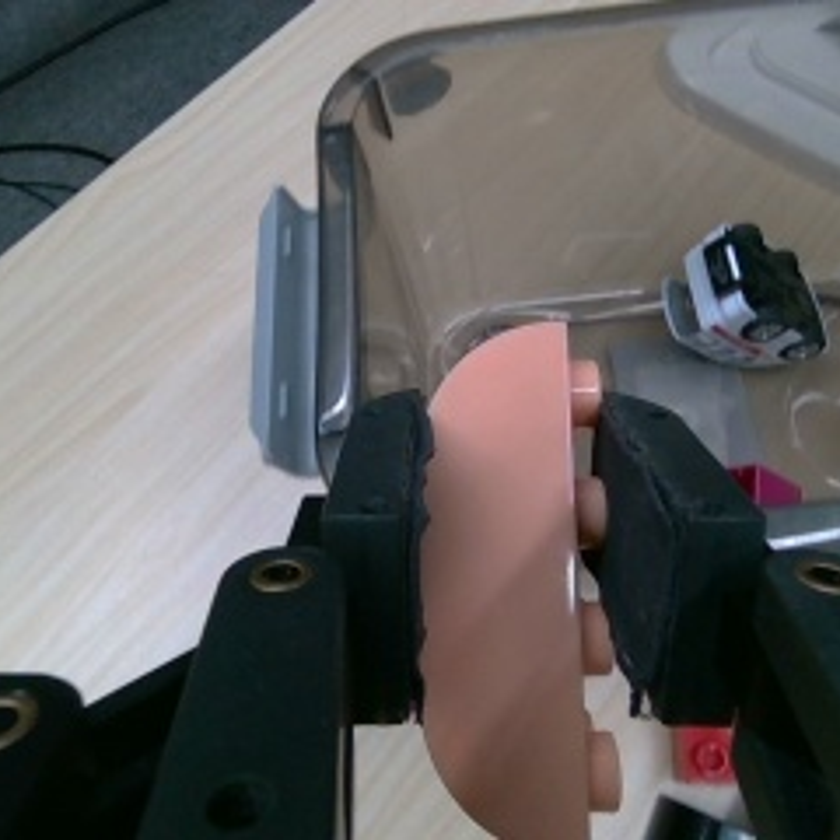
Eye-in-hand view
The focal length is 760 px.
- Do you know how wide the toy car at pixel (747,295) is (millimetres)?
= 60
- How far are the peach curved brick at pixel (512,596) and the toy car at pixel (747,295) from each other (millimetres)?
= 203
